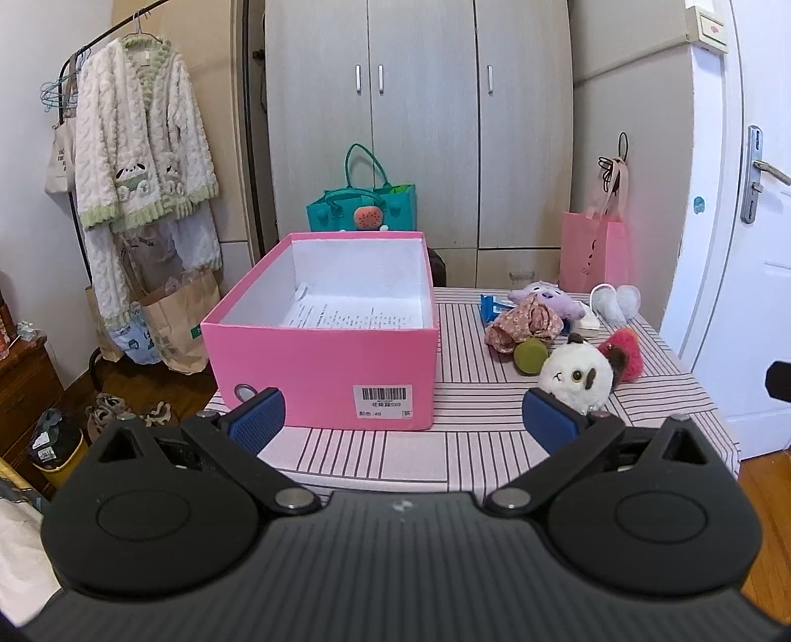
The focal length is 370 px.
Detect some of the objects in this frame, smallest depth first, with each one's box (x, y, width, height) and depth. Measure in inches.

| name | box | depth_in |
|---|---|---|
| white panda plush toy | [538, 333, 76, 82] | 12.2 |
| red plush toy | [598, 327, 46, 62] | 14.1 |
| green round plush | [514, 337, 35, 38] | 15.4 |
| purple plush toy | [508, 281, 77, 40] | 18.7 |
| white fluffy earmuffs | [589, 283, 52, 44] | 19.2 |
| pink cardboard box | [202, 232, 237, 199] | 19.8 |
| pink tote bag | [582, 158, 51, 134] | 32.1 |
| white knit cardigan | [75, 36, 146, 293] | 34.1 |
| pink tote bag | [559, 165, 60, 127] | 38.9 |
| red plush toy | [353, 205, 30, 25] | 39.5 |
| teal tote bag | [306, 143, 110, 89] | 40.1 |
| brown paper bag | [140, 271, 80, 103] | 44.1 |
| brown paper bag | [86, 286, 38, 76] | 48.3 |

